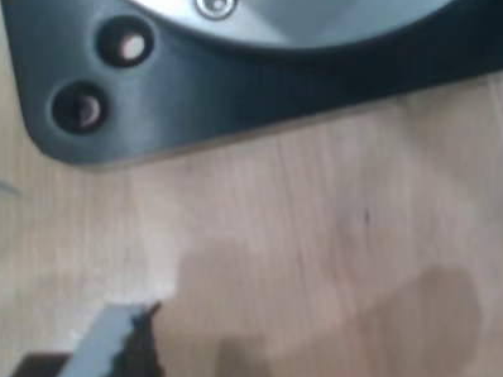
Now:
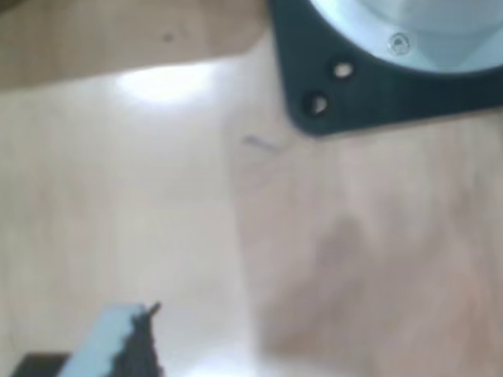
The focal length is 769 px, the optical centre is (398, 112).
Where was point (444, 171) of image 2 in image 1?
[313, 209]
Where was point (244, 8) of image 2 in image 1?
out of view
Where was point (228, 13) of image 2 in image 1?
out of view
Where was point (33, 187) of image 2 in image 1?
out of view
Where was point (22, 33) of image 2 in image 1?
out of view
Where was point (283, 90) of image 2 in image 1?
[21, 88]
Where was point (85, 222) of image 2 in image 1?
out of view
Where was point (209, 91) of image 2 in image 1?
out of view
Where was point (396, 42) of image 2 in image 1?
out of view
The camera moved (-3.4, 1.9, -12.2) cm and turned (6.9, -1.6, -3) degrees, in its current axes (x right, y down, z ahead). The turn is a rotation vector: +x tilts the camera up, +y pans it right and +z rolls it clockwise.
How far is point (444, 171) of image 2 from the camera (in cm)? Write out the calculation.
Match in image 1: (313, 209)
Lens distortion: small
Without the rotation = (313, 209) rotated by (-6.9, 1.6, 3) degrees = (326, 300)
Shift in y = 300 − 171 = 129 px
Pixels from centre = 300 − 112 = 188 px
Depth = (focal length × move down − pixels from centre × move ahead) ÷ shift = (769 × 1.9 − 188 × (-12.2)) ÷ 129 = (1461.1 − (-2293.6)) ÷ 129 = 3754.7 ÷ 129 = 29.1 cm
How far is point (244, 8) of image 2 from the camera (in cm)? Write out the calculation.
Match in image 1: out of view, so can't triangulate
Estimated depth ≈ 30.4 cm
